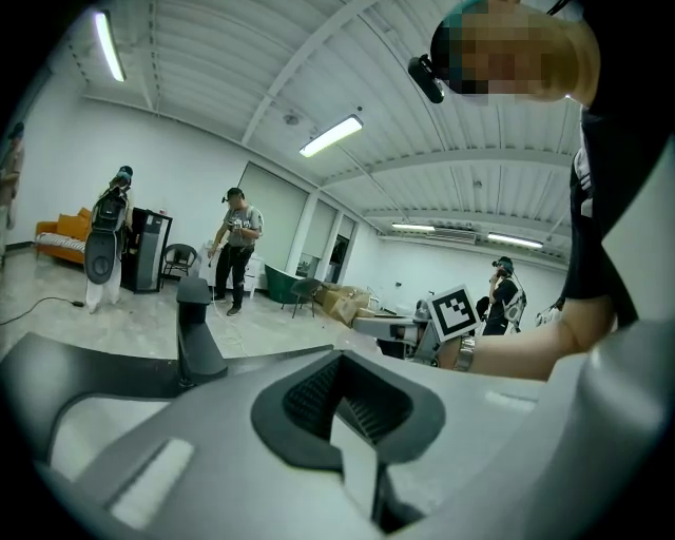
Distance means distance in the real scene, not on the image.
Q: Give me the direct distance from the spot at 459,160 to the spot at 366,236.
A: 333.5cm
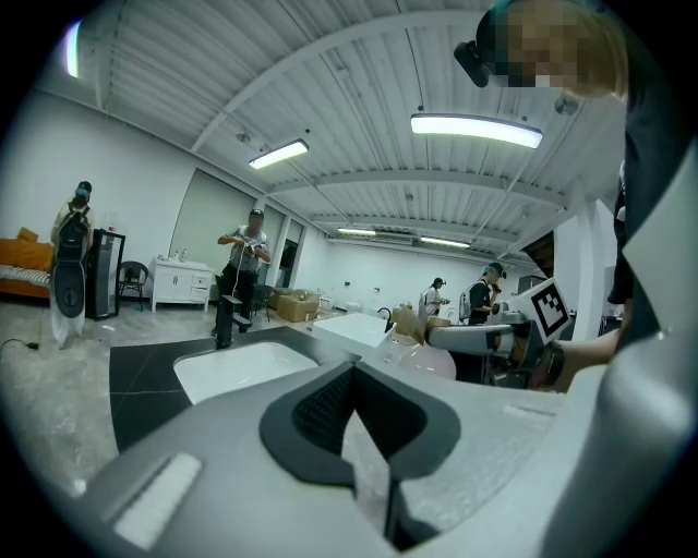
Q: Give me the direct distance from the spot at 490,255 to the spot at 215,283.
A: 695.2cm
